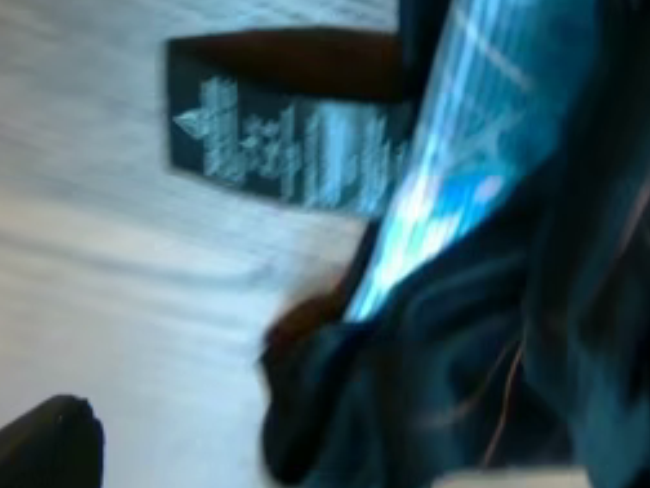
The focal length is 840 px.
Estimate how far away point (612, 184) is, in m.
0.11
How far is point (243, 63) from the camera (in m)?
0.15
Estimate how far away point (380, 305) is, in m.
0.17
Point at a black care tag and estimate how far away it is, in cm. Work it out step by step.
Location: (308, 148)
Opposite edges: (168, 113), (408, 127)
Size in the image = sqrt((408 - 168)^2 + (127 - 113)^2) = 240 px
Physical size: about 4.5 cm
Distance from the camera = focal length * physical size / size in the image = 840 * 4.5 / 240 = 15.8 cm
